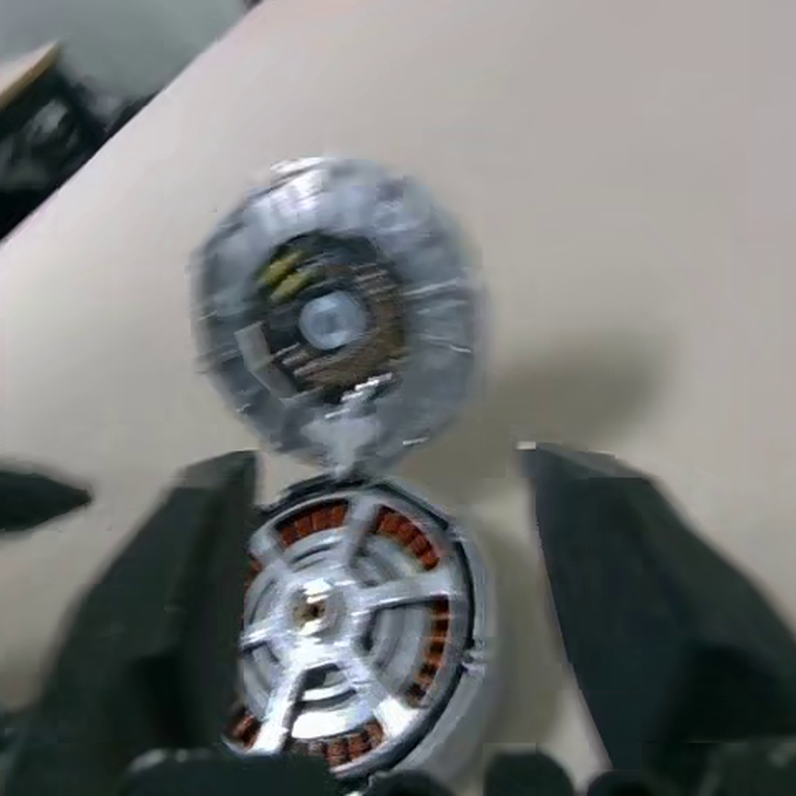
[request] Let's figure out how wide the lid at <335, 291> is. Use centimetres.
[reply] Something like 8.2 centimetres.
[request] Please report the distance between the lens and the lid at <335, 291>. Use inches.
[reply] About 7.2 inches from the camera.
